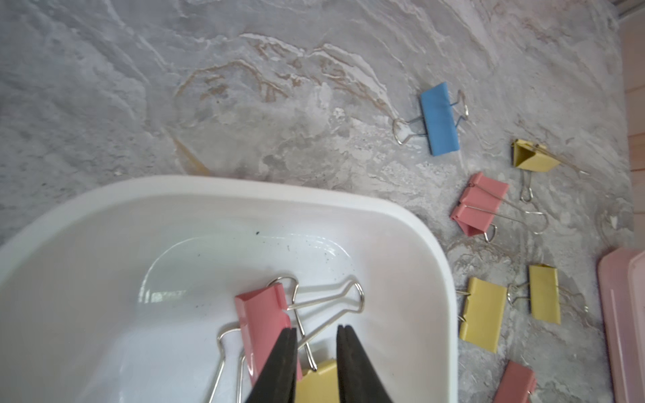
Q: Can you tell me whether moving the gripper 0.03 m forward would leave its fingertips short of the yellow clip at (484, 304)?
A: Yes
Q: From the camera's view, does the gripper sit left or right of the pink clip at (518, 384)?
A: Left
Q: Which vertical direction in the frame gets the pink clip at (518, 384) over to the yellow clip at (484, 304)?
A: Up
Q: In the image, should the blue binder clip at (437, 116) move up or down to reach the yellow clip at (484, 304)?
A: Down
Q: which way do i move the gripper sideways to line up with the blue binder clip at (437, 116)?
A: Right
Q: How should the gripper move laterally to back off from the yellow clip at (484, 304): to the right or to the left?
A: Left
